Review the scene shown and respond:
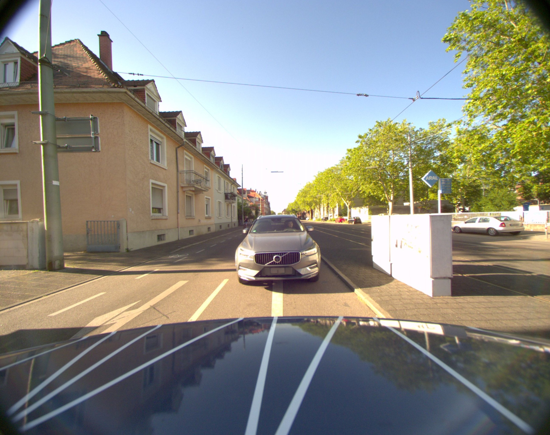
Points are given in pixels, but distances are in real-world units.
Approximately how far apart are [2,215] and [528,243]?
2723 centimetres

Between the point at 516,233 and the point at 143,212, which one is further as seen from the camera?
the point at 516,233

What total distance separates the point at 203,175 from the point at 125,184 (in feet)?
33.3

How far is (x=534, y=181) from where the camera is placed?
128 feet

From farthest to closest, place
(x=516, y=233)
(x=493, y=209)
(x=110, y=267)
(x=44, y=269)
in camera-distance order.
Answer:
(x=493, y=209), (x=516, y=233), (x=110, y=267), (x=44, y=269)

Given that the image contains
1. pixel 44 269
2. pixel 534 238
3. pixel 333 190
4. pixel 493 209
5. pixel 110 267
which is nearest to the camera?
pixel 44 269

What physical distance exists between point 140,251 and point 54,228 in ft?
14.6

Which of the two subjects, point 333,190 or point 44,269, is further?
point 333,190

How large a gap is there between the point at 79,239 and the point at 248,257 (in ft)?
33.6

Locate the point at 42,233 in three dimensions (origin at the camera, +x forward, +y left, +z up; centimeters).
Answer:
(593, 718, -43)

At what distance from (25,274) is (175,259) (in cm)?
417

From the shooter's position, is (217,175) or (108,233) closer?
(108,233)

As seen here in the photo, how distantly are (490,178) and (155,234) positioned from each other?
57.7 meters

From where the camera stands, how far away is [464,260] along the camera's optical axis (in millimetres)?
6279

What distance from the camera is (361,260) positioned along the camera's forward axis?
6695mm

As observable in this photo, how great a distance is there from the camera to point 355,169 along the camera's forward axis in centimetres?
2796

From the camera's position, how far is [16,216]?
9696 millimetres

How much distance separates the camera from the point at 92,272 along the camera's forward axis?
642 cm

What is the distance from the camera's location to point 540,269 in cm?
509

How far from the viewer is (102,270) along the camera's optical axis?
21.8 ft

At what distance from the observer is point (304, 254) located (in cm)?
394

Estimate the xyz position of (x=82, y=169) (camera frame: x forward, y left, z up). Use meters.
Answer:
(9.21, 9.25, 2.39)

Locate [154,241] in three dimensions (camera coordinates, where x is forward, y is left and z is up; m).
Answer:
(11.25, 7.10, -1.28)
